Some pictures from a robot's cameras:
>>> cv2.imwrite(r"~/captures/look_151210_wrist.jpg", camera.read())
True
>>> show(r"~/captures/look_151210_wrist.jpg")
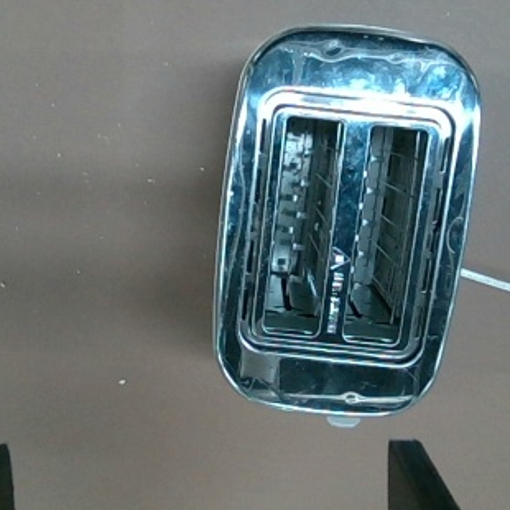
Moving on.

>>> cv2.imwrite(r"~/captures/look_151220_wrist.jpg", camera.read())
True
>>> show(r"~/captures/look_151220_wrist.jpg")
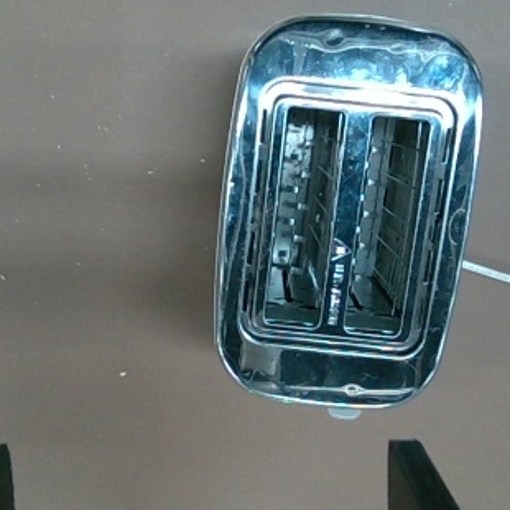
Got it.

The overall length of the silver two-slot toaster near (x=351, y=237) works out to 25.9 cm.
